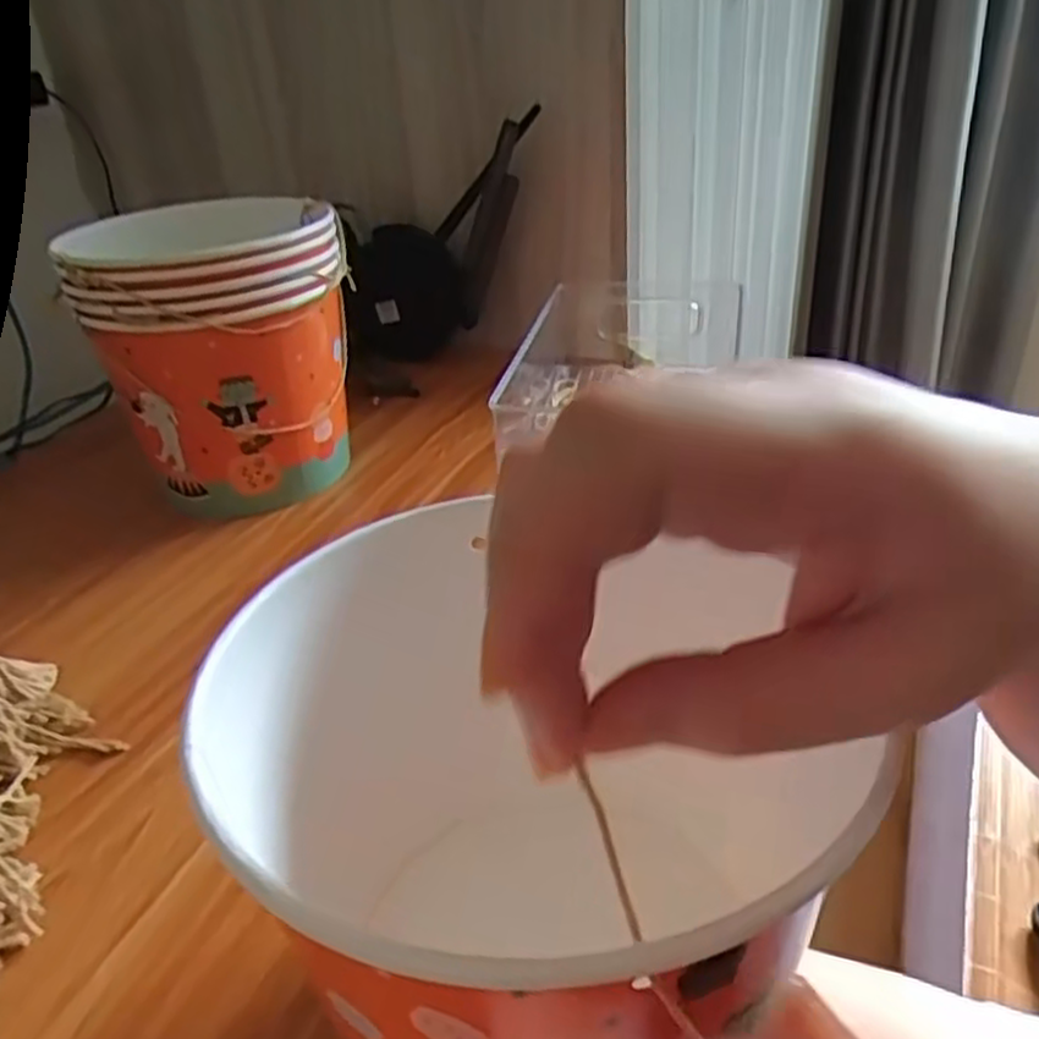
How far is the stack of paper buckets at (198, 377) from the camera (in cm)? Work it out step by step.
Opposite edges: (210, 199), (210, 518)
Real span ≈ 20.9 cm
Span in the image = 518 - 199 = 319 px
Focal length ≈ 850 px
Depth = focal length × real span / span in the image = 850 × 20.9 / 319 = 55.7 cm
